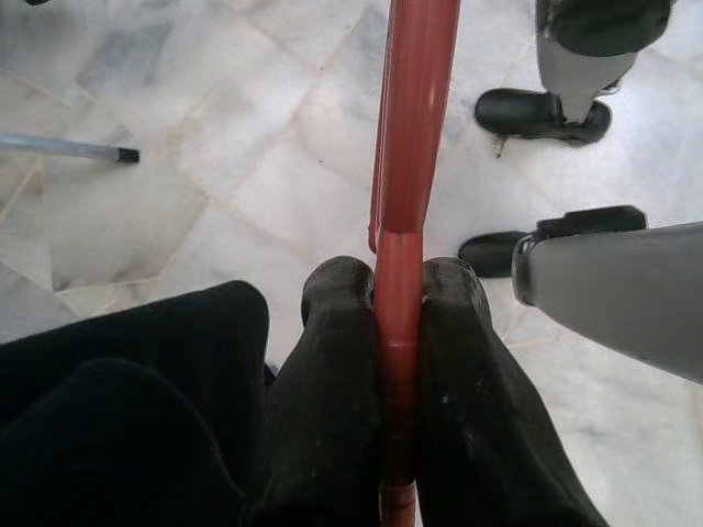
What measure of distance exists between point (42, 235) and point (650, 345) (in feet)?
2.910

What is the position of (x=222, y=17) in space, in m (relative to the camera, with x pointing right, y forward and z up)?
(-0.216, 0.714, 0.406)

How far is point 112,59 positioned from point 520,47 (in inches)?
26.12

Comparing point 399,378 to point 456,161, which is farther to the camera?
point 456,161

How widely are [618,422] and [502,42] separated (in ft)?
1.920

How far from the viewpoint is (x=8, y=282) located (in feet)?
2.543

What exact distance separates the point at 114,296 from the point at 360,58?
563 millimetres

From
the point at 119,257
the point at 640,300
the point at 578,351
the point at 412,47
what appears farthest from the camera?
the point at 119,257

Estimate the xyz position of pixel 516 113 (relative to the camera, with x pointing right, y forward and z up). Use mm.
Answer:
(229, 627, 217)

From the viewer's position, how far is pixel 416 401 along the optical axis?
0.069m

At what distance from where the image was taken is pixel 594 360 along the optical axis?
2.138 ft

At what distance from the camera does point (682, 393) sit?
0.637 m

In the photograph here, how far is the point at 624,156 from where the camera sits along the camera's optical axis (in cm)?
64.1

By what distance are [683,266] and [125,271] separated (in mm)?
764

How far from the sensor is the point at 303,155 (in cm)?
70.0

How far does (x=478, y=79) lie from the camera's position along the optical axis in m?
0.659

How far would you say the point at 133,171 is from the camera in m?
0.740

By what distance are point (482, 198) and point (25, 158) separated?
0.782m

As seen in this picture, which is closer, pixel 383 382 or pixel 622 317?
pixel 383 382

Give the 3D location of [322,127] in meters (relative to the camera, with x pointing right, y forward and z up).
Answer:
(-0.051, 0.695, 0.217)

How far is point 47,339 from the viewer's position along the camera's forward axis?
0.350 feet

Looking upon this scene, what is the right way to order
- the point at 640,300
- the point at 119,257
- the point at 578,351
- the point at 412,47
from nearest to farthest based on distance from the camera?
the point at 412,47 < the point at 640,300 < the point at 578,351 < the point at 119,257

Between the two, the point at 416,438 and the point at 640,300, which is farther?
the point at 640,300
